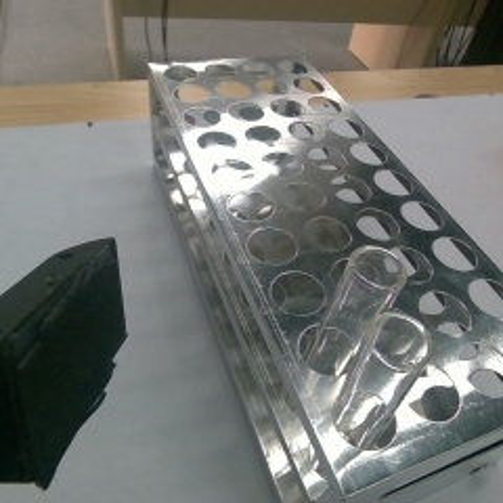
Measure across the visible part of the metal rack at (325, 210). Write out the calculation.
Physical span ~ 11.9 cm
Edges: (207, 311), (449, 216)
Span in pixels = sqrt((449 - 207)**2 + (311 - 216)**2) = 260 px
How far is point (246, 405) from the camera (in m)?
0.19
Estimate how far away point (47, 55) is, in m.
1.81
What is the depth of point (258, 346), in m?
0.17
